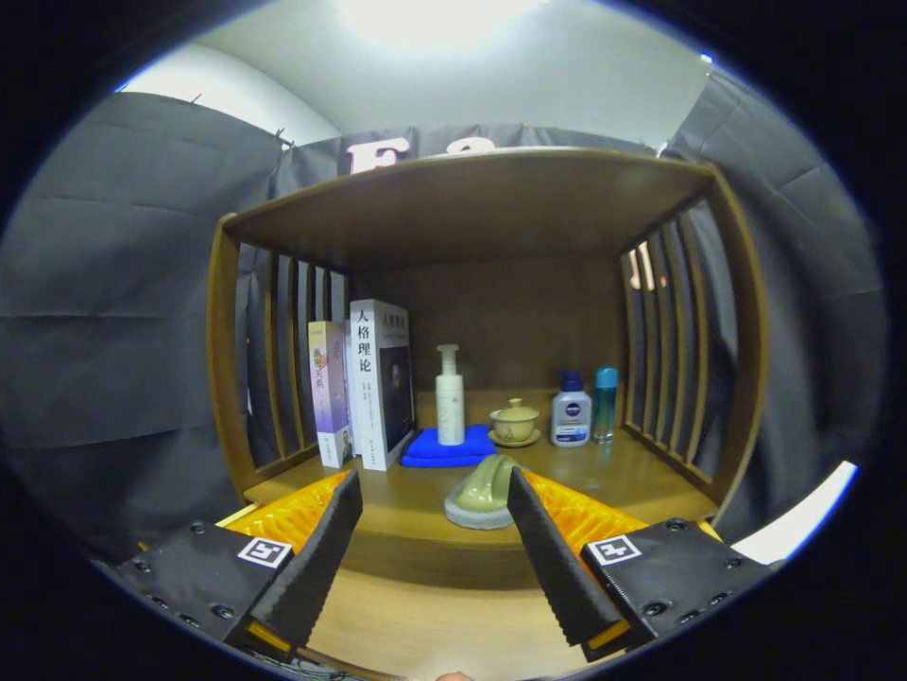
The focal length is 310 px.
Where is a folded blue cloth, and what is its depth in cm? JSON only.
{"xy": [445, 455], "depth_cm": 42.1}
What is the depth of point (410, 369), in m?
0.560
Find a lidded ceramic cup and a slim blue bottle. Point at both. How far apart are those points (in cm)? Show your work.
Lidded ceramic cup: at (514, 424), depth ~ 46.2 cm
Slim blue bottle: at (604, 405), depth ~ 43.9 cm
Gap in the image plane ~ 14.9 cm
Depth gap = 46.2 - 43.9 = 2.3 cm
Distance = sqrt(gap in the image plane**2 + depth gap**2) = sqrt(14.9**2 + 2.3**2) = 15.1 cm
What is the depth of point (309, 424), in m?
0.448
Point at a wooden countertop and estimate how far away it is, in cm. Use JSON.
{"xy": [394, 516], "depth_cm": 28.3}
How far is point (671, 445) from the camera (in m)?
0.309
